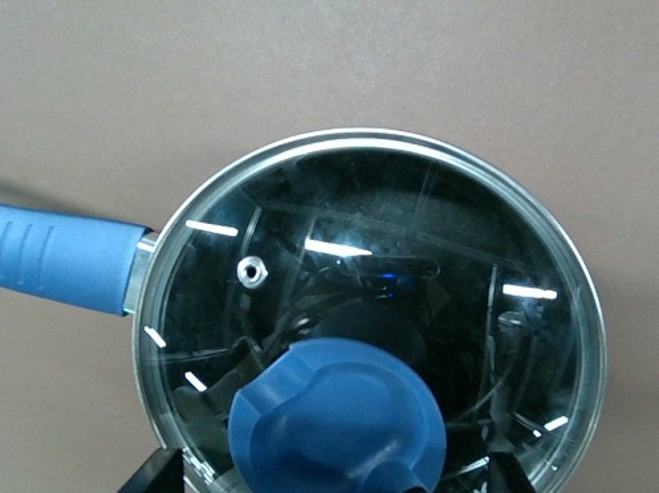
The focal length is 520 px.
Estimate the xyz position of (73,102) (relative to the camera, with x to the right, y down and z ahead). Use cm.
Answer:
(-13.2, -7.4, 27.9)

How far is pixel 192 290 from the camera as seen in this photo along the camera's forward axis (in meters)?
0.20

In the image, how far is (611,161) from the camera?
9.29 inches

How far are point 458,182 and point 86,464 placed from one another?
0.950 feet

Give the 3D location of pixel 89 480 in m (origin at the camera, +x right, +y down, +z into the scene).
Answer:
(-0.148, 0.145, 0.323)

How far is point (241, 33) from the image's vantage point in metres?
0.26

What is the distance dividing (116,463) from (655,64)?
0.36 meters

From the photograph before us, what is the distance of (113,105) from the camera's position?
0.28 metres

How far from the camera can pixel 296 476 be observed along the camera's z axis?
0.14 meters

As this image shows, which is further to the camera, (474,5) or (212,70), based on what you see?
(212,70)

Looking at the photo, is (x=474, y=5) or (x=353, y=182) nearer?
(x=353, y=182)

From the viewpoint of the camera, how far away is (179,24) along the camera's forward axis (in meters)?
0.26

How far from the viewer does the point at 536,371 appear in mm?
181

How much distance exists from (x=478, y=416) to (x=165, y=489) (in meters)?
0.11

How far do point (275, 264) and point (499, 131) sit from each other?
13.1 cm

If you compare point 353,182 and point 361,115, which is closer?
point 353,182

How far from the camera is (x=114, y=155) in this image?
11.03 inches

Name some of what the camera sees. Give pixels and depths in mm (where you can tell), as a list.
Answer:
- glass lid [474, 235]
- blue knob [340, 432]: 143 mm
